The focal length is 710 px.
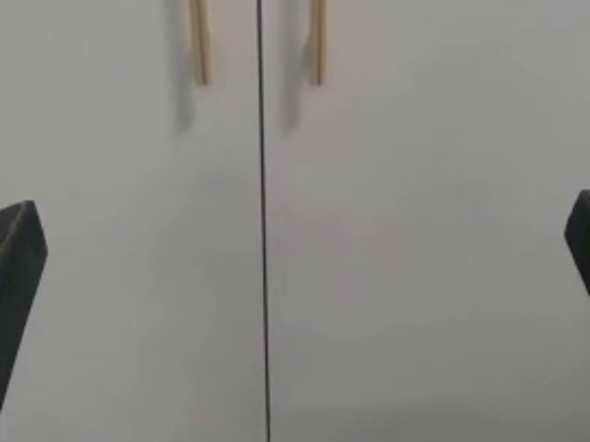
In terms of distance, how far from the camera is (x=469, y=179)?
57.3 centimetres

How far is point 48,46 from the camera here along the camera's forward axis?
0.511 meters

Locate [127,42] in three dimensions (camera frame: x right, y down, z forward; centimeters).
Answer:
(-12.1, -12.8, 51.0)

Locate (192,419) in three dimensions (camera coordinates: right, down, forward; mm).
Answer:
(-105, 202, 713)

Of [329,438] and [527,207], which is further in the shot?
[329,438]

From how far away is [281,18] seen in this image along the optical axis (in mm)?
504

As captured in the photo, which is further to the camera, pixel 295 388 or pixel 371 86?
pixel 295 388

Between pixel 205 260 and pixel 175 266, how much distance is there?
2.8cm

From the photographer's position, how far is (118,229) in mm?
593

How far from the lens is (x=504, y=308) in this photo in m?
0.640

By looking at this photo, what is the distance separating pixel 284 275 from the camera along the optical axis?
0.619 meters

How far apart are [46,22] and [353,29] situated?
218 millimetres

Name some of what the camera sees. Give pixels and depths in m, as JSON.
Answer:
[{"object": "double cabinet doors", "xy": [260, 136], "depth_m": 0.551}]

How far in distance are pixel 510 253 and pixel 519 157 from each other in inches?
3.53

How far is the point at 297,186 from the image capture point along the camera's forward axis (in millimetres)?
573

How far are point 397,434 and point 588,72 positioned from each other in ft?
1.298

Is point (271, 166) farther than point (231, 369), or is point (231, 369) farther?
point (231, 369)

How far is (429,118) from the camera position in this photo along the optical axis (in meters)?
0.544
